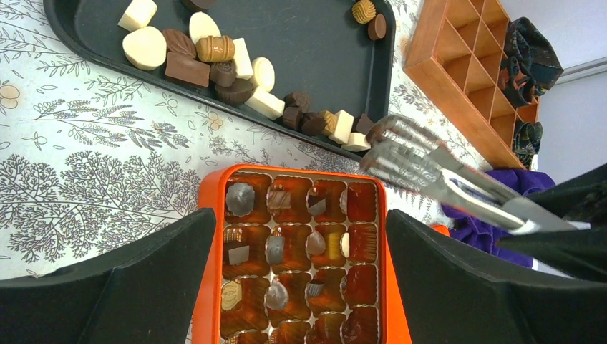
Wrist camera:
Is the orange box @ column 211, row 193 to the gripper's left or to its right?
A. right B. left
B
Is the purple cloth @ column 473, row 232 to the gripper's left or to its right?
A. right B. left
A
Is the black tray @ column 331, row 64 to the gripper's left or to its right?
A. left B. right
B
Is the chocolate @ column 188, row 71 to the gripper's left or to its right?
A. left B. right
A
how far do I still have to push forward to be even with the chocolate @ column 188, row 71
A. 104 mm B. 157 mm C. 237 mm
B
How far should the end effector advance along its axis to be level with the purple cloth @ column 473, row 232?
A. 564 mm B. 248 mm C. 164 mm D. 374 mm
C
